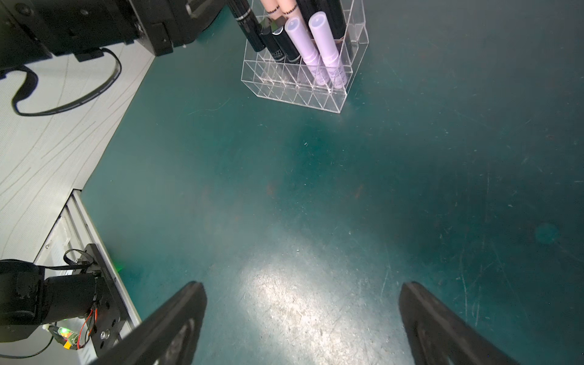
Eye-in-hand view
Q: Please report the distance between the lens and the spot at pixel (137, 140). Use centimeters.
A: 45.8 centimeters
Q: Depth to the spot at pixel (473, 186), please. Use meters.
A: 0.182 meters
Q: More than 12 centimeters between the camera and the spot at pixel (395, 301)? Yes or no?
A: yes
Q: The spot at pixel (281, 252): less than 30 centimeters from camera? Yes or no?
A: yes
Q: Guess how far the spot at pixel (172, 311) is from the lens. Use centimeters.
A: 6.6 centimeters
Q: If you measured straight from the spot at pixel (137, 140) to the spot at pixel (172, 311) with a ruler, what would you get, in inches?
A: 20.4 inches
